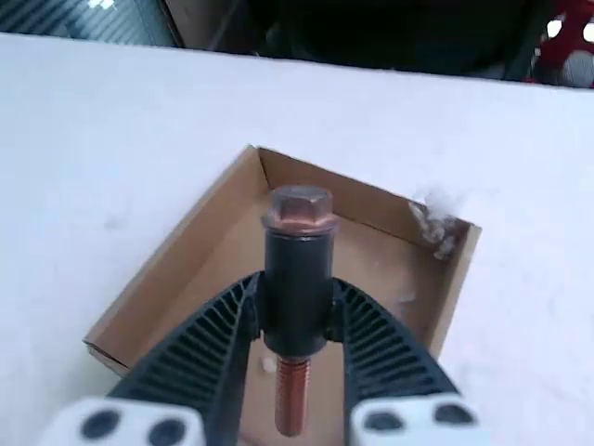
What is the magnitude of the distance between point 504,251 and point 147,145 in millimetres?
265

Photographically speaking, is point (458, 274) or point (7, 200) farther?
point (7, 200)

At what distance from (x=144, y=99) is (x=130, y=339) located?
215mm

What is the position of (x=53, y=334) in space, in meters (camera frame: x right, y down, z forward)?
(-0.147, 0.064, 0.243)

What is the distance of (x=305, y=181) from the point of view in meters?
0.262

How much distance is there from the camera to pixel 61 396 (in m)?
0.225

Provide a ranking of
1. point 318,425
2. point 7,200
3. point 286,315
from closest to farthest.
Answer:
point 286,315 → point 318,425 → point 7,200

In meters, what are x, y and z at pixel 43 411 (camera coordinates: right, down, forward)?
(-0.140, 0.100, 0.222)

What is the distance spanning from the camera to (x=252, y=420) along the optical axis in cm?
21.2

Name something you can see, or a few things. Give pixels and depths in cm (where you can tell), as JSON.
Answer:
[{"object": "cardboard box", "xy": [168, 269], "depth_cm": 23.2}, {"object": "black sleeve", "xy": [297, 273]}, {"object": "copper bolt", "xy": [297, 209]}]

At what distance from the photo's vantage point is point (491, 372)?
0.735 feet

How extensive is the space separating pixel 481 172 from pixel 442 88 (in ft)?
0.303

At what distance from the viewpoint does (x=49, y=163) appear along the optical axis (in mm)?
315

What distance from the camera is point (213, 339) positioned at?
0.318 ft

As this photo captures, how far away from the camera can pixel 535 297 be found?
0.808ft

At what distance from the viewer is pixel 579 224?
0.274m

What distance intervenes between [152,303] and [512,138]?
0.902ft
